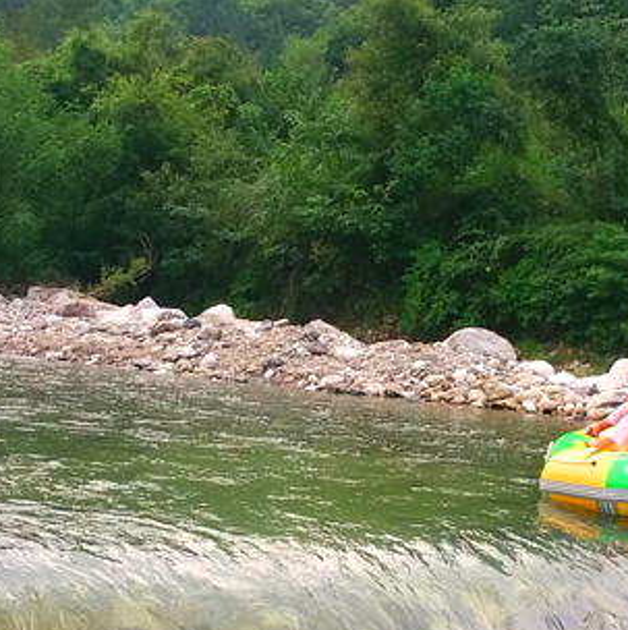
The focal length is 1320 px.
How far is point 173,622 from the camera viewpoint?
7348 millimetres

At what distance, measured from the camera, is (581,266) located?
23409mm

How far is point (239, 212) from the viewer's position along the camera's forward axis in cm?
2970

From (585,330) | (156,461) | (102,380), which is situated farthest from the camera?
(585,330)

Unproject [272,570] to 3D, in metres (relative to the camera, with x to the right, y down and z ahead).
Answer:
(-0.26, 1.57, 8.08)

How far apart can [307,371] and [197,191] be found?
10894 mm

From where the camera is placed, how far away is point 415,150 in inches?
1024

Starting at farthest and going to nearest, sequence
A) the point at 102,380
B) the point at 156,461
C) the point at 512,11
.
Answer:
the point at 512,11 > the point at 102,380 > the point at 156,461

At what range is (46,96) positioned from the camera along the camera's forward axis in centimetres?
3403

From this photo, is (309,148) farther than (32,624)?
Yes

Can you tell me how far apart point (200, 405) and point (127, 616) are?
945 cm

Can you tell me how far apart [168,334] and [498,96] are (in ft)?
25.7

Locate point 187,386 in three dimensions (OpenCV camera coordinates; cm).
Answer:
(-181, 104, 1927)

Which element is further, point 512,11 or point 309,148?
point 512,11

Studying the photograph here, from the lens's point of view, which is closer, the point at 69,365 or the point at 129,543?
the point at 129,543

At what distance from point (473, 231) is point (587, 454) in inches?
593

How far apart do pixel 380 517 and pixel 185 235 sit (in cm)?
2204

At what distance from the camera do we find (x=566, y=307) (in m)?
23.6

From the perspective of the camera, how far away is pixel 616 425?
11.3m

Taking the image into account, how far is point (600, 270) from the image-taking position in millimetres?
22832

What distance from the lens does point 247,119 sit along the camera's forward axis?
113 ft

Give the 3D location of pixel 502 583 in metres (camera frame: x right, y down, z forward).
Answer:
(1.19, 1.69, 8.19)

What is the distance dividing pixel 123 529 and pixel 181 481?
75.9 inches
